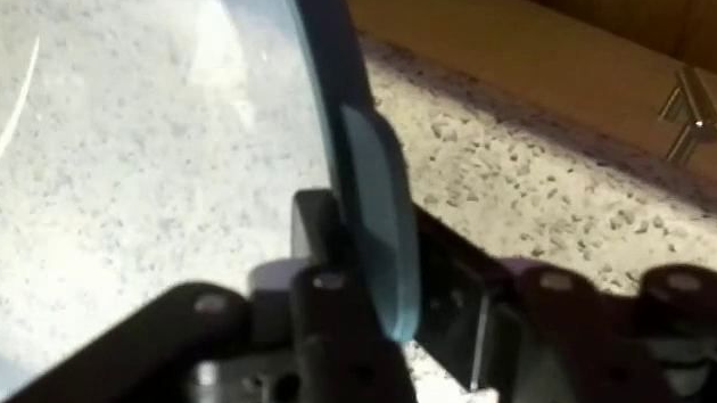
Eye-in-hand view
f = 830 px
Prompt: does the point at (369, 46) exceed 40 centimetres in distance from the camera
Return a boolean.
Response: False

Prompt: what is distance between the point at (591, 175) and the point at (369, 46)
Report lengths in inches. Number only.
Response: 3.1

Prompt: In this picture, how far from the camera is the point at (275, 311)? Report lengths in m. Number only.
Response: 0.128

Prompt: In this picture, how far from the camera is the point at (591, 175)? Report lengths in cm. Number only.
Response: 26.3

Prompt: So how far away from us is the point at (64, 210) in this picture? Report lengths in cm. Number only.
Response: 32.4

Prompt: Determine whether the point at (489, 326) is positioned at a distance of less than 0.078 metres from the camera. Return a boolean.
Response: False

